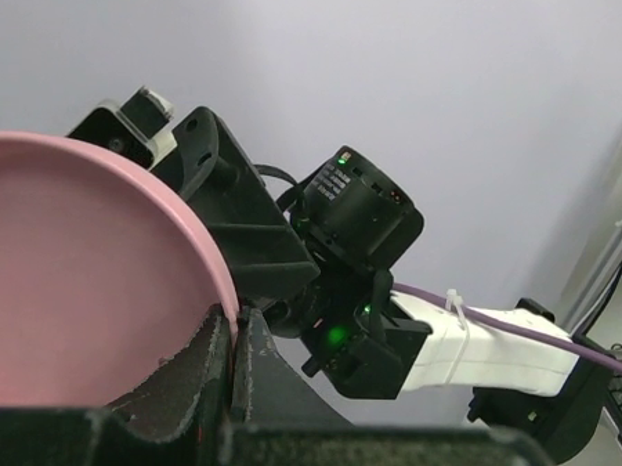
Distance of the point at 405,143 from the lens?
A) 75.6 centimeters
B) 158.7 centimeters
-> A
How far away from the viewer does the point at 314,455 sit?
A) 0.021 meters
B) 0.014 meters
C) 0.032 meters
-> C
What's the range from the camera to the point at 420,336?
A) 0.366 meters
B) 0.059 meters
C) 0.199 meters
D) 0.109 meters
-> A
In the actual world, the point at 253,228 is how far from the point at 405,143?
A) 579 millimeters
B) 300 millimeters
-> A
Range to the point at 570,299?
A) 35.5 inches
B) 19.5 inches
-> A
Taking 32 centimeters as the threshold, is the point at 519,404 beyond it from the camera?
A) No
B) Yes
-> B
